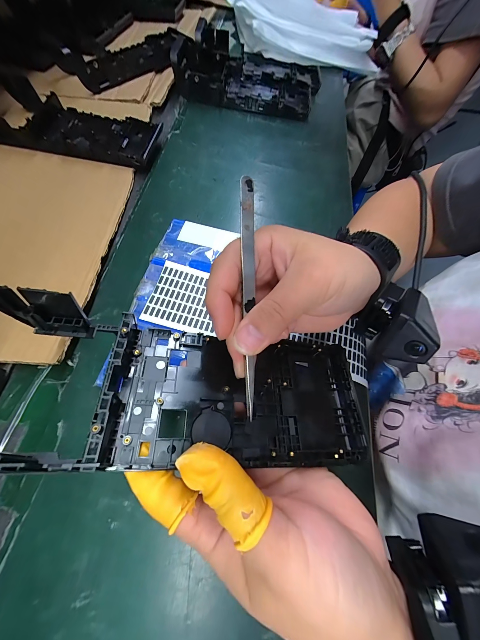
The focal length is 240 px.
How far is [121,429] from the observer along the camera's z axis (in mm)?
121

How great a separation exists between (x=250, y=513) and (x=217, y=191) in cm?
32.3

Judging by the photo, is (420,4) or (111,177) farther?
(420,4)

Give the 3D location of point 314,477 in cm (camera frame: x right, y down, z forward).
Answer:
(4.0, 8.5, 13.2)

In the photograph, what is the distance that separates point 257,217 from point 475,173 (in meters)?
0.20

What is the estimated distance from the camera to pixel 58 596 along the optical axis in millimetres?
152

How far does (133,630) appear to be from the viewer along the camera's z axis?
149mm

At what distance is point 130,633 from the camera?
149mm

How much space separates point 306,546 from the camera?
0.09 meters

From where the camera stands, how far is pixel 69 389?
19.9 centimetres

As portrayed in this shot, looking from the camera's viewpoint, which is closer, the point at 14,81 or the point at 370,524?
the point at 370,524

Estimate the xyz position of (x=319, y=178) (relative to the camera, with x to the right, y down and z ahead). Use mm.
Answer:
(108, -192, 330)

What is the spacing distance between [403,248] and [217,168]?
9.81 inches

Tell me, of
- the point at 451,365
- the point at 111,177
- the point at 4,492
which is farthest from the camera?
the point at 111,177

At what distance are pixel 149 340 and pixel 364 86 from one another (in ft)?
3.18

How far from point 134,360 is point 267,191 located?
0.899ft

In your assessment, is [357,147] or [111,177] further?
[357,147]

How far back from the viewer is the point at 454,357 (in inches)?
7.73

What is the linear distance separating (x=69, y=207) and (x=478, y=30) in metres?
0.75

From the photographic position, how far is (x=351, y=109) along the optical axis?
685 millimetres

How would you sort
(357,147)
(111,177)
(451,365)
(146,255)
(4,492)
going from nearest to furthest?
(4,492) < (451,365) < (146,255) < (111,177) < (357,147)

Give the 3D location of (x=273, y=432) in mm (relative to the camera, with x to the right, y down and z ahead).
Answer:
(19, 64, 138)

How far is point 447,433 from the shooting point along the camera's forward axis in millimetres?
170
